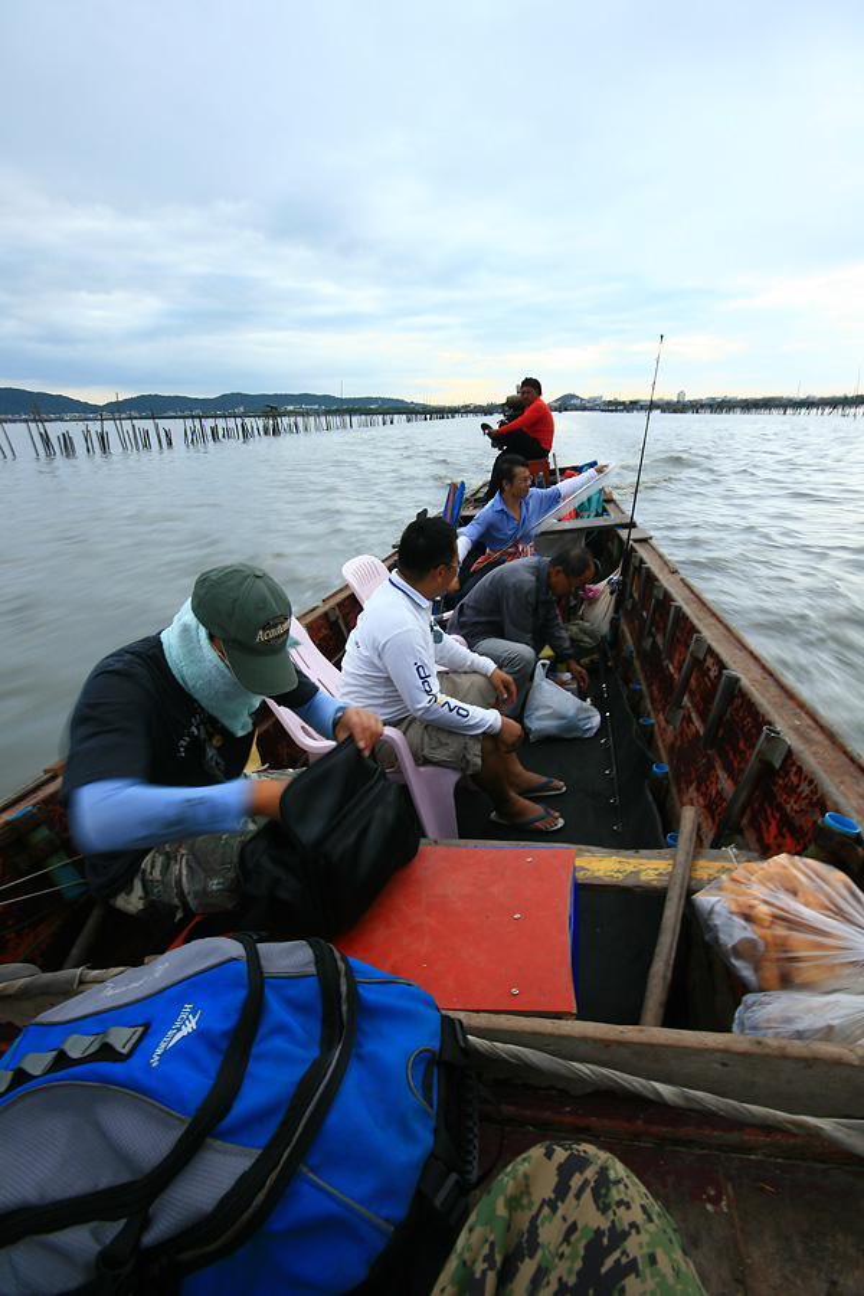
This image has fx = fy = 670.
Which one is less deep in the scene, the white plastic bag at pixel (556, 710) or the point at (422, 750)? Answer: The point at (422, 750)
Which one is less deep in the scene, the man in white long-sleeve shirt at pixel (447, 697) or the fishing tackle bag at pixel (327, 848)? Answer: The fishing tackle bag
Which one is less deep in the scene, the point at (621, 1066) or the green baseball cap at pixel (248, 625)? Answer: The point at (621, 1066)
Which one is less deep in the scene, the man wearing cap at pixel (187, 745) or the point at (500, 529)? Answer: The man wearing cap at pixel (187, 745)
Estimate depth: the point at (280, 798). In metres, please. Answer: 1.317 m
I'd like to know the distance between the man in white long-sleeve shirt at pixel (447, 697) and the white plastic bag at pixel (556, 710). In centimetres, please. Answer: 95.2 cm
